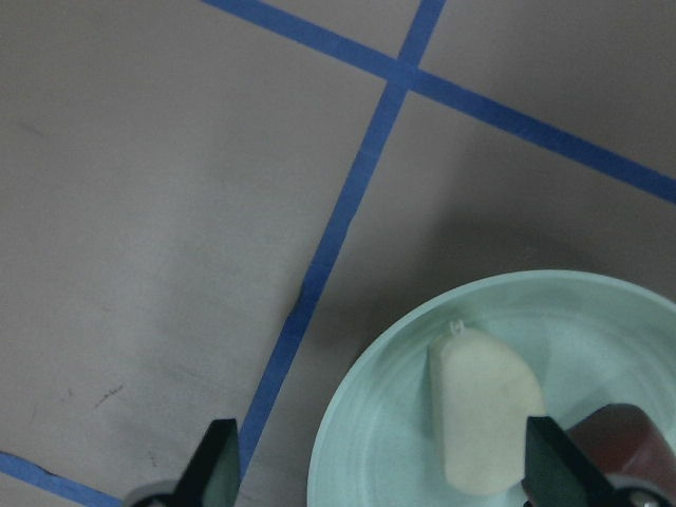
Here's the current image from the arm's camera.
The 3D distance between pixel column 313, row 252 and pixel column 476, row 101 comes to 3.9 inches.
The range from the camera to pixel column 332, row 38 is 8.4 inches.
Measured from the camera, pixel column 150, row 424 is 9.2 inches away.
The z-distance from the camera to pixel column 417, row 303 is 8.9 inches.
